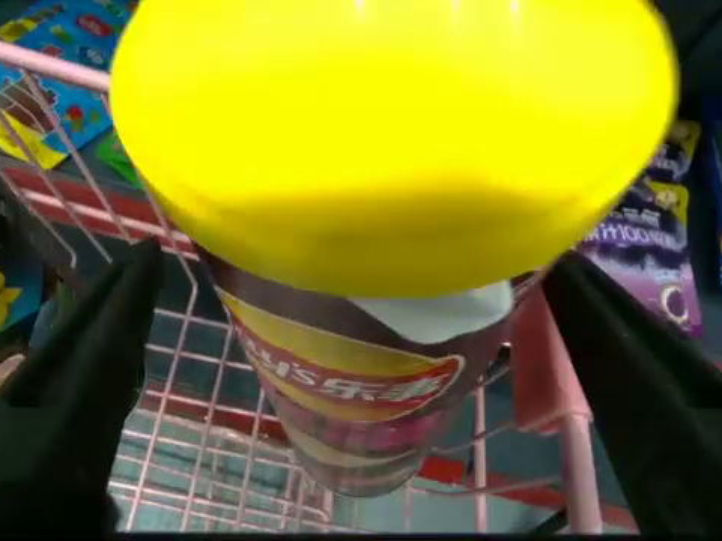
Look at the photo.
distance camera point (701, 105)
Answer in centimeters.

Maybe 54.1 cm.

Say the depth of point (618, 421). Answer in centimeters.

That's 9.4 cm.

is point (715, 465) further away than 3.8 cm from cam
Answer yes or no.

yes

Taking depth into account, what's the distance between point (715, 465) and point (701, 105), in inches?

That's roughly 23.3 in.

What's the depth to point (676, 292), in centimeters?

I'd estimate 43.8 cm.

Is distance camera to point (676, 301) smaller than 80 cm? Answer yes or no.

yes

